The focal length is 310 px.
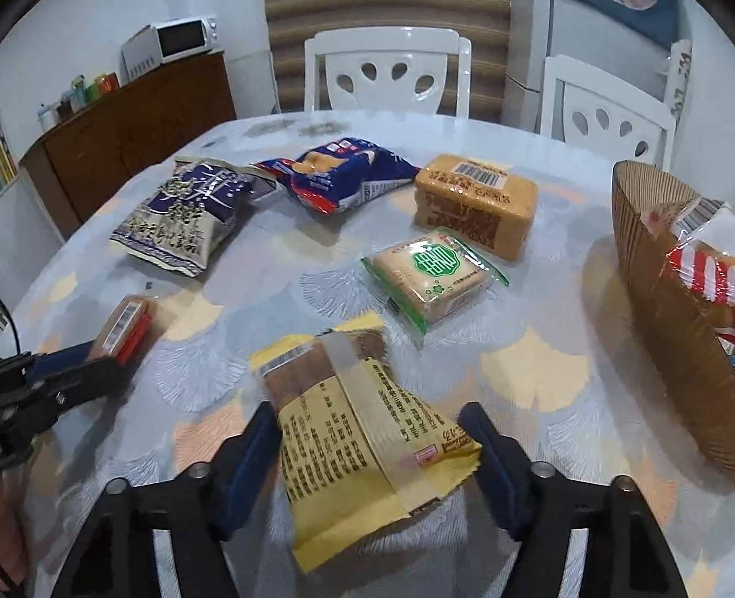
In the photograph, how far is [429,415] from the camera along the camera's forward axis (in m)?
0.087

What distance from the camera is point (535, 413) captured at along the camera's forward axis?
0.361 feet

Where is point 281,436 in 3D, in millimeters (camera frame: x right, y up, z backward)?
(-32, -50, -102)

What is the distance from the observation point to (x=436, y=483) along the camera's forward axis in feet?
0.245

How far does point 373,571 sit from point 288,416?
0.064 metres

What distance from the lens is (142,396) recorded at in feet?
0.397

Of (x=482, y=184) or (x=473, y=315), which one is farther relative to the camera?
(x=482, y=184)

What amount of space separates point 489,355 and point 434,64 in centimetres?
64.8

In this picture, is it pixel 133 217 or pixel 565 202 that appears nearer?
pixel 133 217

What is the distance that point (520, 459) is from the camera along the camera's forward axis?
7.4cm

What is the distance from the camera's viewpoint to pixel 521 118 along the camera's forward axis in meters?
0.812

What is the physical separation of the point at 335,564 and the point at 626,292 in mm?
217

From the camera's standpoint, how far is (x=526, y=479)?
6.5cm

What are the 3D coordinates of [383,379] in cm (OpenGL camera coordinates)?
(0.5, -2.6, -9.7)

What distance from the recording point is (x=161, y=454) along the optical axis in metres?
0.102

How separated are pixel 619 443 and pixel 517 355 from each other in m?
0.068

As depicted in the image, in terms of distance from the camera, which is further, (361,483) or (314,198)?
(314,198)

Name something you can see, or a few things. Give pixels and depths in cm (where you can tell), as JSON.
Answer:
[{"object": "green-edged biscuit pack", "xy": [433, 273], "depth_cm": 14.3}, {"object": "orange block pack", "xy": [473, 203], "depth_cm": 16.2}, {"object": "yellow snack packet", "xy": [363, 439], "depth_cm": 8.1}, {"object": "blue bag", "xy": [343, 173], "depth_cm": 18.4}, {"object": "purple-and-gold bag", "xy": [188, 213], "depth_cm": 17.3}, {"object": "woven basket", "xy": [664, 298]}]
